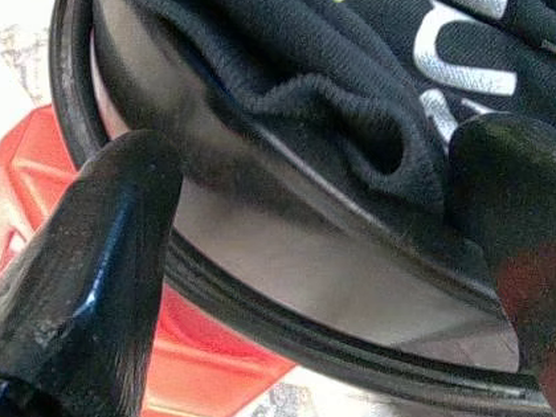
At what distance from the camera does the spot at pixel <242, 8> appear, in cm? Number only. 8.7
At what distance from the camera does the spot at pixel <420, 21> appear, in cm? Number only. 12.1
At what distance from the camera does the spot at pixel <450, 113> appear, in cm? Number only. 11.5
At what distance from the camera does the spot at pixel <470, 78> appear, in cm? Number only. 12.1
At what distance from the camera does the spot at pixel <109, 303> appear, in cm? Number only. 6.1
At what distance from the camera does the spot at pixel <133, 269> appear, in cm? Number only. 6.6
